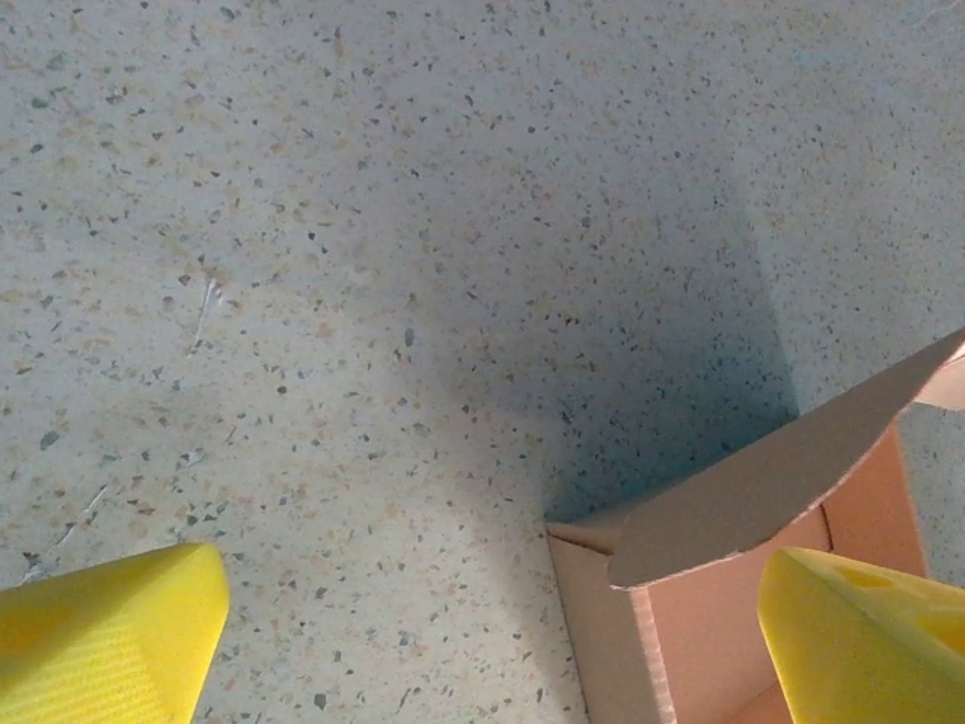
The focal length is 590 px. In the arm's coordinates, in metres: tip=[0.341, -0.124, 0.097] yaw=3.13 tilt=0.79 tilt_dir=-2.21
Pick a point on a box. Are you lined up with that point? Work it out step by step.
Box: pixel (679, 604)
Going straight down, the gripper lands at: (338, 518)
Gap right in the picture ≈ 0.130 m
Gap up in the picture ≈ -0.038 m
Picture right, in the arm's axes = (cos(yaw), sin(yaw)) = (cos(3.13), sin(3.13)) = (-1.000, 0.012)
Picture up, in the arm's axes = (-sin(yaw), cos(yaw)) = (-0.012, -1.000)
Move = gap right × picture right + gap up × picture up = 0.130 × (-1.000, 0.012) + (-0.038) × (-0.012, -1.000) = (-0.130, 0.040) m
New position = tip + move = (0.341, -0.124) + (-0.130, 0.040) = (0.211, -0.084) m
Length of the move = √((-0.130)² + 0.040²) = 0.136 m
Lined up (within 0.02 m)? 0.136 ≥ 0.02, so no
